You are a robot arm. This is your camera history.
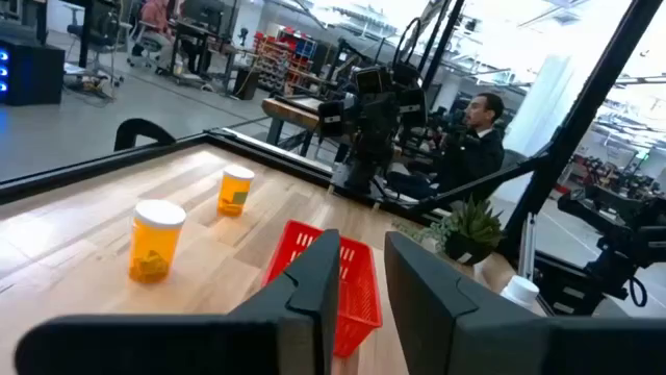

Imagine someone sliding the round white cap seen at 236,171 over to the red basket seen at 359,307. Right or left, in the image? right
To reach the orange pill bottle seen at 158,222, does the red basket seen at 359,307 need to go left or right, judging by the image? left
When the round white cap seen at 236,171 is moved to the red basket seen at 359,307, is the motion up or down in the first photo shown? down
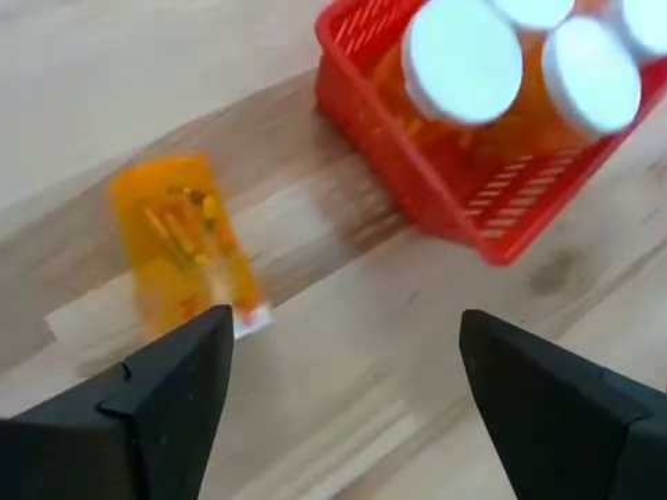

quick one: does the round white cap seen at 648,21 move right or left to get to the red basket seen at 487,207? left
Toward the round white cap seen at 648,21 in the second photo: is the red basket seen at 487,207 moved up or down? up
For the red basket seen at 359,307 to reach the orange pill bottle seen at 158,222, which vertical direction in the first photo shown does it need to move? up
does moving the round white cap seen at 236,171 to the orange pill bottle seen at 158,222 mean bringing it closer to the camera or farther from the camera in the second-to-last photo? closer
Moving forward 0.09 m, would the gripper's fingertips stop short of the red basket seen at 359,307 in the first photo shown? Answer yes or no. yes
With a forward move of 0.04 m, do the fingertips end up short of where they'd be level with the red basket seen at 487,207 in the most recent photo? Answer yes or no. yes
